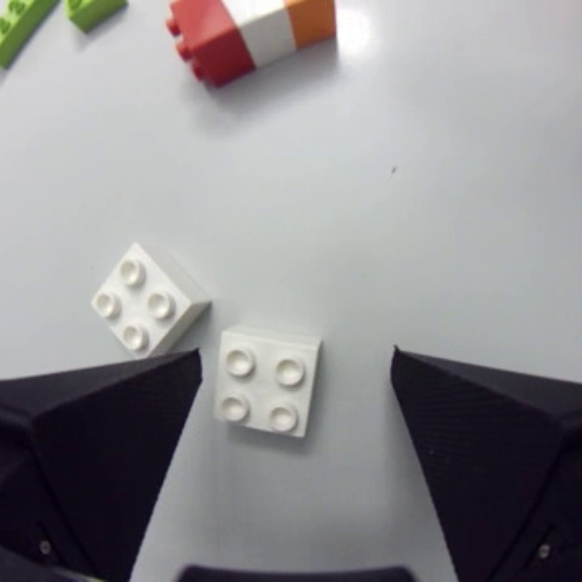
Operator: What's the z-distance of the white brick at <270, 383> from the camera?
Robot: 11.0 centimetres from the camera.
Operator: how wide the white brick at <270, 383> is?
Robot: Maybe 3.0 centimetres.
